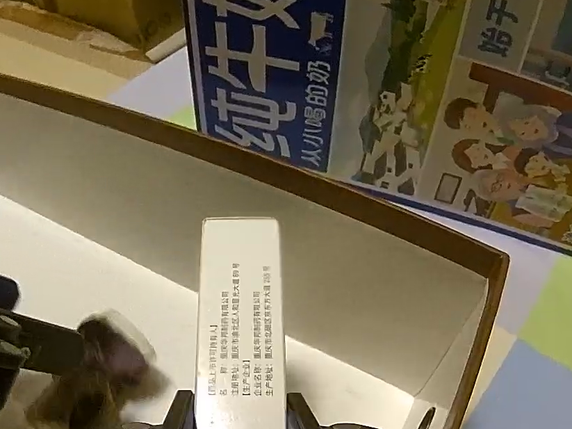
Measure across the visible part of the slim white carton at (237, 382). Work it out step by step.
True size ≈ 2.3 cm
Opposite edges: (195, 382), (286, 384)
Apparent size = √((286 - 195)² + (384 - 382)²) = 91 px
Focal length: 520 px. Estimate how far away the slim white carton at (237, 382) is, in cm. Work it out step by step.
Depth = focal length × true size / apparent size = 520 × 2.3 / 91 = 13.1 cm
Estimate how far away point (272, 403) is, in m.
0.13
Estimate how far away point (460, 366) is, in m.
0.16
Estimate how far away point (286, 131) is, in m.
0.32
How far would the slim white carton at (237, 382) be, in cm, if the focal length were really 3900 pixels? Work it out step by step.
Depth = focal length × true size / apparent size = 3900 × 2.3 / 91 = 98.6 cm
